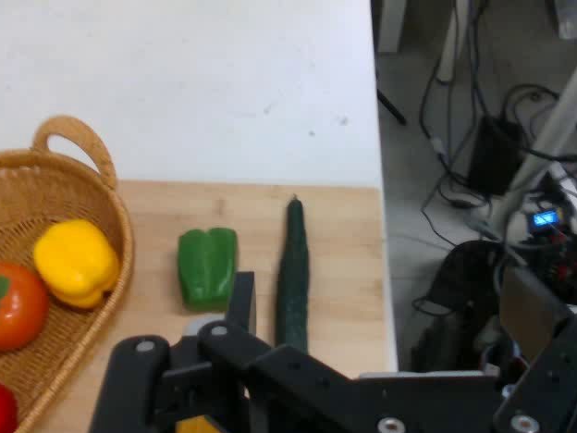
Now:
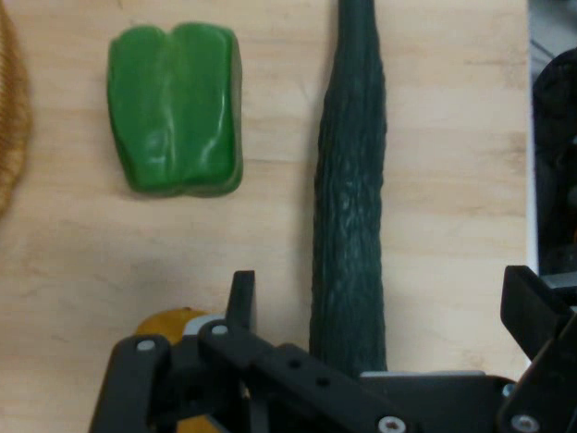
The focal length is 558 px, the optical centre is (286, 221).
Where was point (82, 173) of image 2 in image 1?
[155, 302]
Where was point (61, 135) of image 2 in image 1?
[145, 283]
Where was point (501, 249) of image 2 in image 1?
[371, 338]
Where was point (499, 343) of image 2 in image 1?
hidden
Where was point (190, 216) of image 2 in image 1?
hidden
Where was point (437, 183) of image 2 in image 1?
[338, 304]
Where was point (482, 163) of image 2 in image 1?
[360, 294]
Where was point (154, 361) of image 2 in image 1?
on the gripper
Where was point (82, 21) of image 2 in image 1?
[158, 228]
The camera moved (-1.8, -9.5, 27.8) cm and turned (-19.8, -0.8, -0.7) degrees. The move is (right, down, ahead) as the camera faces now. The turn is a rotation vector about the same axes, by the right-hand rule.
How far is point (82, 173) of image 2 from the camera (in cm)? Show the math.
Same point in image 1: (155, 302)
Lens distortion: small
Corrected for the turn = (155, 302) rotated by (19.8, 0.8, 0.7) degrees = (162, 106)
Shift in x = 162 - 82 = 80 px
Pixels from centre = 162 - 286 = -124 px
Depth = (focal length × move right - pixels from centre × move ahead) / shift = (558 × (-1.8) - (-124) × 27.8) / 80 = (-1004.4 - (-3447.2)) / 80 = 2442.8 / 80 = 30.5 cm
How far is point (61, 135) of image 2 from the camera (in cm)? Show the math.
Same point in image 1: (145, 283)
Lens distortion: small
Corrected for the turn = (145, 283) rotated by (19.8, 0.8, 0.7) degrees = (151, 86)
Shift in x = 151 - 61 = 90 px
Pixels from centre = 151 - 286 = -135 px
Depth = (focal length × move right - pixels from centre × move ahead) / shift = (558 × (-1.8) - (-135) × 27.8) / 90 = (-1004.4 - (-3753)) / 90 = 2748.6 / 90 = 30.5 cm
